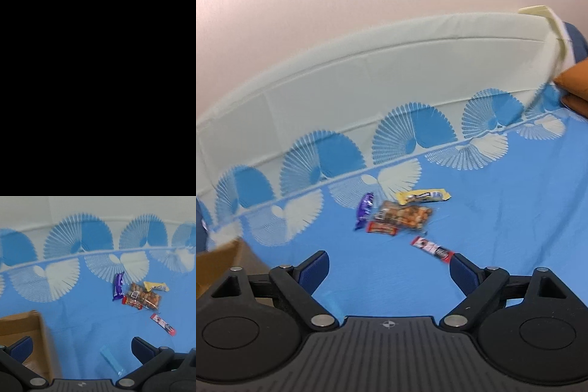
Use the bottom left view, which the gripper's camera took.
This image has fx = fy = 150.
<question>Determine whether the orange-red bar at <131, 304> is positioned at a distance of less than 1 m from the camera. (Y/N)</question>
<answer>Y</answer>
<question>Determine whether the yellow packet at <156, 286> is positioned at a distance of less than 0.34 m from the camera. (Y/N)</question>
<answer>N</answer>
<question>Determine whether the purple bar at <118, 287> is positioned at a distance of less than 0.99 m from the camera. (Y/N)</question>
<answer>Y</answer>
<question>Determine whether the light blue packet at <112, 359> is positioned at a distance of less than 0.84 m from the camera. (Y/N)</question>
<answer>Y</answer>
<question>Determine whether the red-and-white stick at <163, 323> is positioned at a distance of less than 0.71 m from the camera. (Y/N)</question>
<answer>Y</answer>
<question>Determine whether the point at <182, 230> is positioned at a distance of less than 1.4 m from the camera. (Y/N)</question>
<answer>Y</answer>
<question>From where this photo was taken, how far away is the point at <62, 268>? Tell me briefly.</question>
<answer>The estimated depth of the point at <62, 268> from the camera is 0.547 m.</answer>
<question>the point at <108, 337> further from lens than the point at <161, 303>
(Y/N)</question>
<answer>N</answer>
